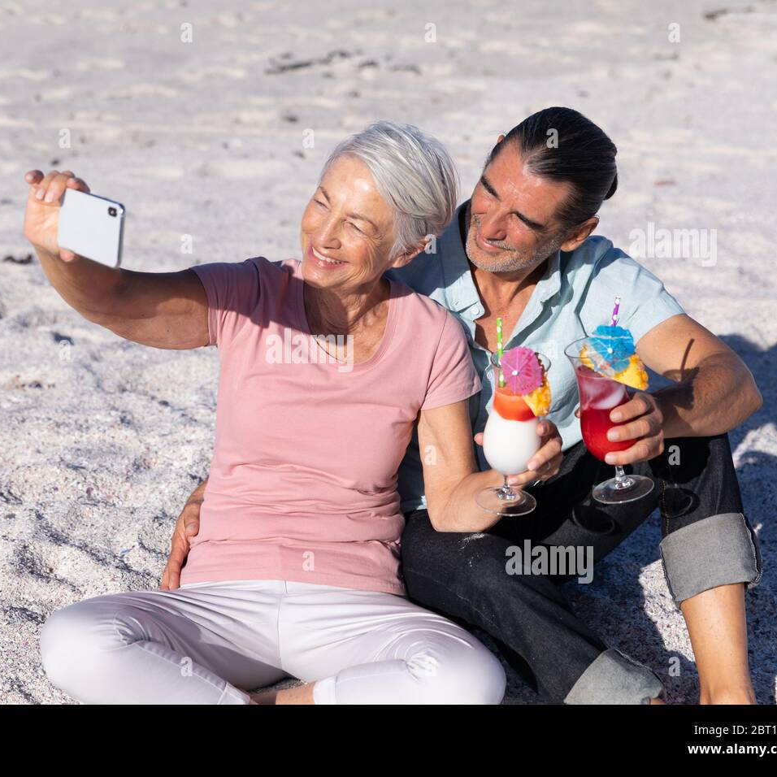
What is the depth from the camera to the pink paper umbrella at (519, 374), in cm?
230.5
